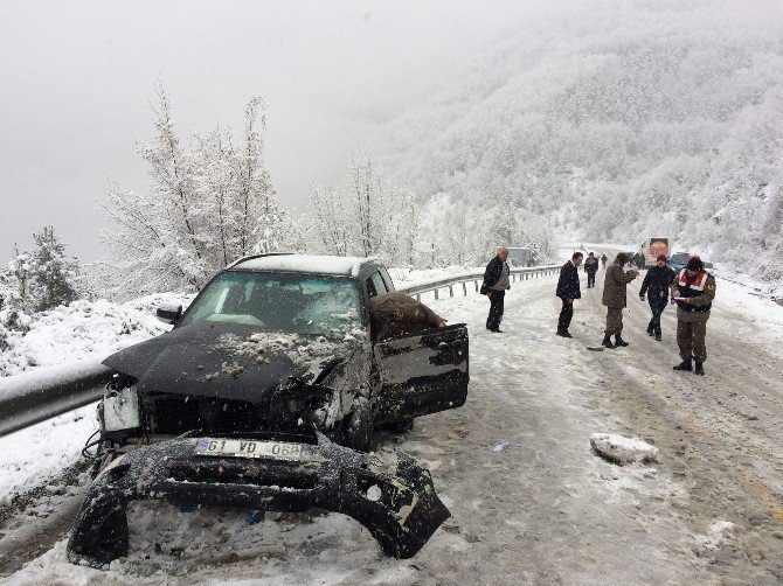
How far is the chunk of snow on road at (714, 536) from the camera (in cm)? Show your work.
Edge pixels: (727, 520), (705, 547)
Real span ≈ 22.8 cm
Span in pixels = √((727 - 705)² + (547 - 520)²) = 35 px
Focal length ≈ 490 px
Distance from the camera = focal length · real span / span in pixels = 490 · 22.8 / 35 = 319.2 cm
